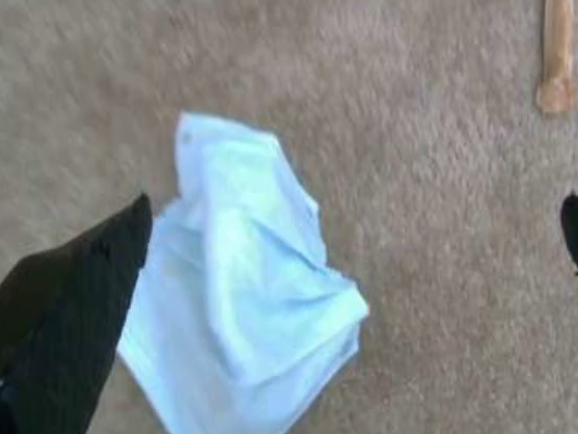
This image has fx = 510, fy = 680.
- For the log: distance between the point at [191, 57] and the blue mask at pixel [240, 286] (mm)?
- 120mm
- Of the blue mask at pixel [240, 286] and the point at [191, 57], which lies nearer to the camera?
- the blue mask at pixel [240, 286]
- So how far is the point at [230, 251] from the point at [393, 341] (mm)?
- 98mm
